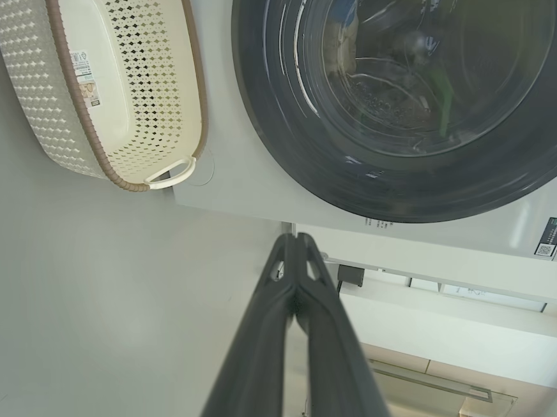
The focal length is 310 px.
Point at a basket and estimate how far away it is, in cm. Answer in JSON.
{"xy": [96, 36], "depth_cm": 47.2}
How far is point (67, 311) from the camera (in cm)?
46.5
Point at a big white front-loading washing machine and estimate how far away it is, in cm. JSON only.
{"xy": [454, 110], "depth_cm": 43.7}
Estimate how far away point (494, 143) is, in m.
0.411
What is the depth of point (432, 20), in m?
0.433
